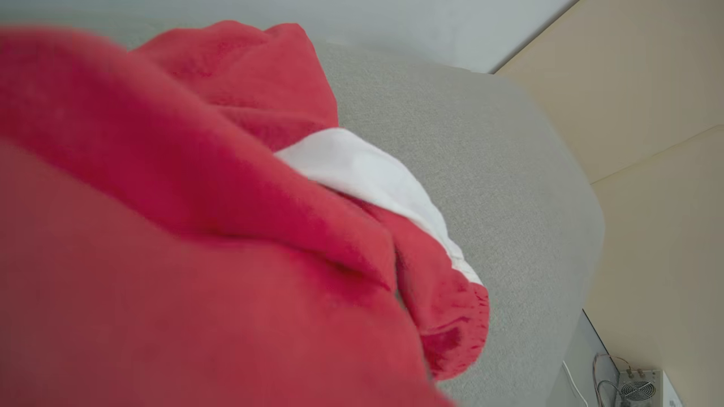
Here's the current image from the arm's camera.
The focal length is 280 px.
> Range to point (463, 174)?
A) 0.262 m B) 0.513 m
A) 0.262 m
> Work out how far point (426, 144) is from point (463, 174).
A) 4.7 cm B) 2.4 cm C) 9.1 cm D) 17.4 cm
A) 4.7 cm
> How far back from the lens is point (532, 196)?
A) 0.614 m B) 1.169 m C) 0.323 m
C) 0.323 m
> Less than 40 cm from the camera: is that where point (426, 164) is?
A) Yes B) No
A) Yes
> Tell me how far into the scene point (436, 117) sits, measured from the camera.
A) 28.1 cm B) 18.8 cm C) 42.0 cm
A) 28.1 cm
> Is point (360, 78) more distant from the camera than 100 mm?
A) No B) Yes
B) Yes
